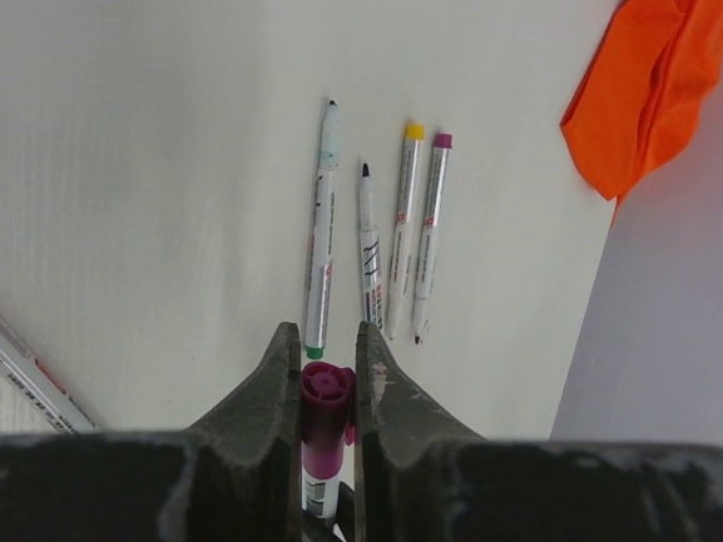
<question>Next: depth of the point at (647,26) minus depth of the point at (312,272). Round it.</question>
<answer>18 cm</answer>
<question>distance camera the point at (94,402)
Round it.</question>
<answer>21 cm</answer>
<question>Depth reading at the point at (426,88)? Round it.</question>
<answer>30 cm</answer>
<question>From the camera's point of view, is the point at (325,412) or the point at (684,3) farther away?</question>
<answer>the point at (684,3)</answer>
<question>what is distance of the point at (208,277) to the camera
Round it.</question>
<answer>23 cm</answer>
